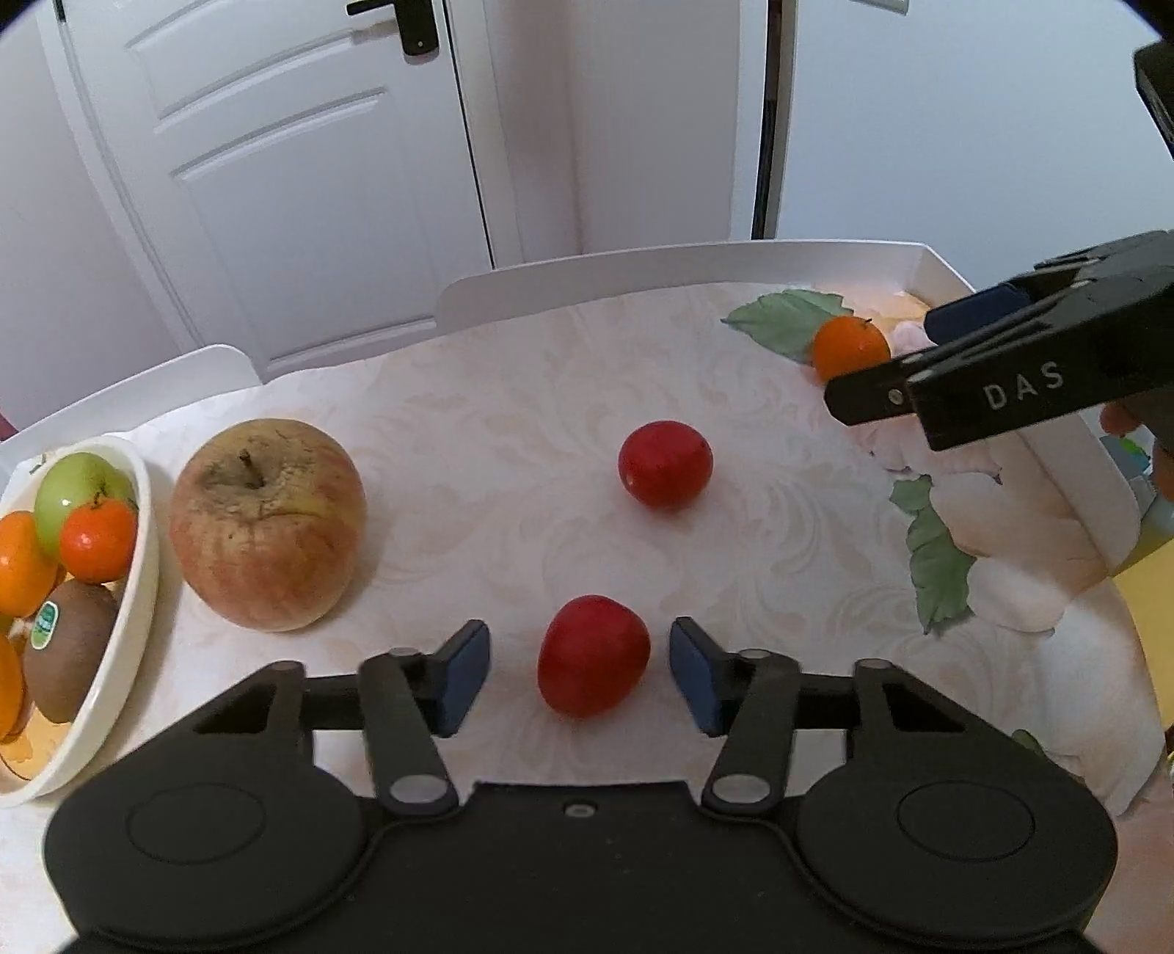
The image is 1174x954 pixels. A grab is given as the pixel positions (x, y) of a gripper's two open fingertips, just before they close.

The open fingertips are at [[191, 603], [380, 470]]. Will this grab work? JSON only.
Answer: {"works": true}

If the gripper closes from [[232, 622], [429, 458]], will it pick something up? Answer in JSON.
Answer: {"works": false, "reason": "slips"}

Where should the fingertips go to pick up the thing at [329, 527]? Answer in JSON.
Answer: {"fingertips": [[189, 621], [371, 445]]}

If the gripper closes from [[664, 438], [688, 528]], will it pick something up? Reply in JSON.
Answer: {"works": true}

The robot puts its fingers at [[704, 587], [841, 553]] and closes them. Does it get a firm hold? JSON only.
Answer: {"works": false, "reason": "misses"}

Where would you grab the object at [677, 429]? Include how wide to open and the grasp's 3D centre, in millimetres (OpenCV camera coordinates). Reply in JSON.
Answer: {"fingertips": [[591, 465], [742, 486]], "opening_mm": 56, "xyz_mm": [31, -11, 198]}

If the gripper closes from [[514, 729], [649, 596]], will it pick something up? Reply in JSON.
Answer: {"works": true}

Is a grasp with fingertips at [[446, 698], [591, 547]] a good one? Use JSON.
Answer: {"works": false, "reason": "misses"}

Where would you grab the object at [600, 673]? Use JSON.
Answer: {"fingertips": [[505, 682], [684, 650]]}

